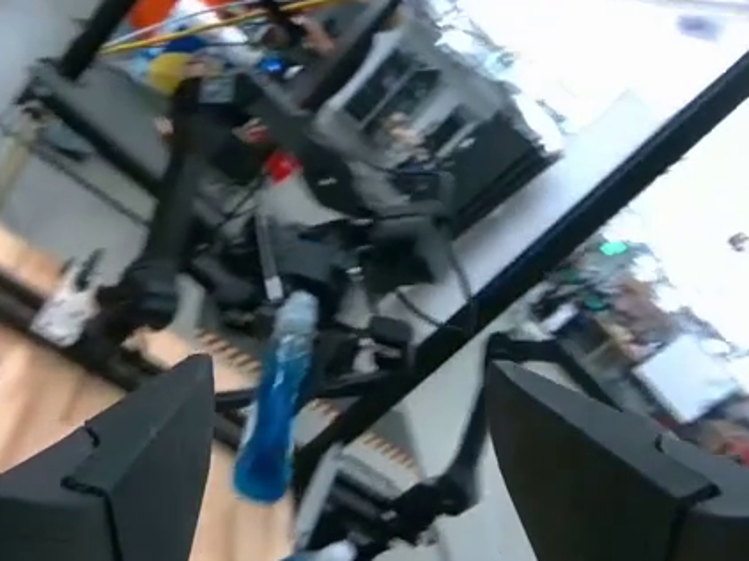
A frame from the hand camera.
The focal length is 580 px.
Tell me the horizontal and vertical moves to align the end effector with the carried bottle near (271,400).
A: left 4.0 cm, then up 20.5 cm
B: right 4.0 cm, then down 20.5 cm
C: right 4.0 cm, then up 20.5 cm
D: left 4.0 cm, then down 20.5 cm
D
